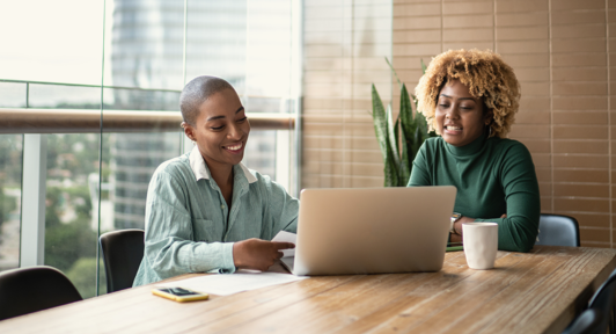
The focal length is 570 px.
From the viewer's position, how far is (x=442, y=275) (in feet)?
4.89

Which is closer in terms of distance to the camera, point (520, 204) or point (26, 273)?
point (26, 273)

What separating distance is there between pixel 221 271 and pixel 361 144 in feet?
7.78

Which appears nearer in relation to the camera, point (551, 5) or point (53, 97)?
point (53, 97)

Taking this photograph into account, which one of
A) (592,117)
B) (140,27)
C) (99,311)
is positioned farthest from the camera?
(592,117)

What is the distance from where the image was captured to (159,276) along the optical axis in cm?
161

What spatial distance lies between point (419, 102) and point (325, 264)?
1.35 m

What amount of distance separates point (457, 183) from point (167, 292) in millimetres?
1410

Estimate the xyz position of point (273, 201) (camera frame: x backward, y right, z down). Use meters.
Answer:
(-2.00, -0.12, 0.12)

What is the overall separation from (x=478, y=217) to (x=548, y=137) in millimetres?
1448

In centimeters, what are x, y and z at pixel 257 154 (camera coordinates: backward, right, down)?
(-345, -30, -7)

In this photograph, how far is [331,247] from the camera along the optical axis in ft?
4.66

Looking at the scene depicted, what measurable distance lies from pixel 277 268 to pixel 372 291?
343mm

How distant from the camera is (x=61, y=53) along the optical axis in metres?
2.16

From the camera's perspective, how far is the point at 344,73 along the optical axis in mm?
3728

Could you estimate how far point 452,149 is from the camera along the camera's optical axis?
7.76ft

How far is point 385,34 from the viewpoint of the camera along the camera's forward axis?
3.70 metres

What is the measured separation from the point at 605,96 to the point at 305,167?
1.87m

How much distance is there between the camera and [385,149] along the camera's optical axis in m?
3.38

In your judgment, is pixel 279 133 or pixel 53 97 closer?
pixel 53 97

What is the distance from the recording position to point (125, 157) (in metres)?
2.41

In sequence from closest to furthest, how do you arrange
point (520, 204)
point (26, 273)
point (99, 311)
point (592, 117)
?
1. point (99, 311)
2. point (26, 273)
3. point (520, 204)
4. point (592, 117)

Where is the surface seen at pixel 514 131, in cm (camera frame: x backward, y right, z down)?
(-347, 125, -21)
